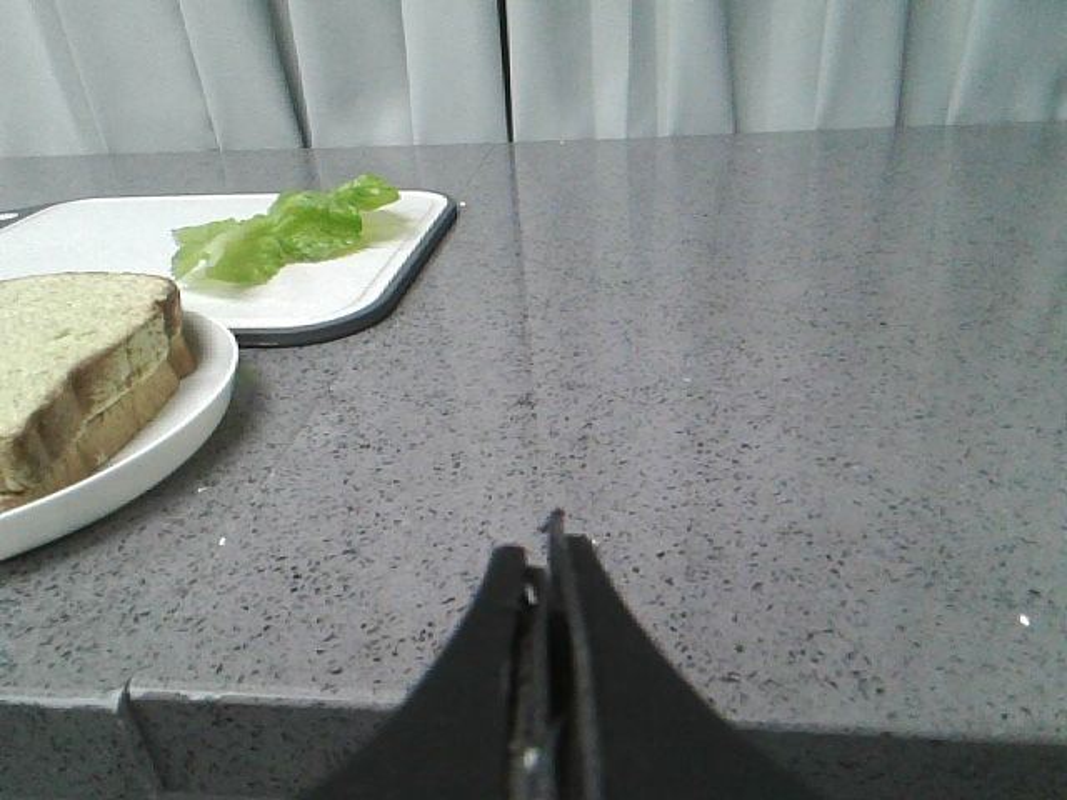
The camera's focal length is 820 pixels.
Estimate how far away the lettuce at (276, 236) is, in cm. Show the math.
True span ≈ 13.8 cm
Endpoints: (172, 271), (399, 195)
Span in pixels = sqrt((399 - 172)^2 + (271 - 195)^2) = 239 px
Distance from the camera = focal length * true span / span in pixels = 820 * 13.8 / 239 = 47.3 cm
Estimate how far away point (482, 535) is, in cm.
25.2
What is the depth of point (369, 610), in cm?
22.6
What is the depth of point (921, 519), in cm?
24.7
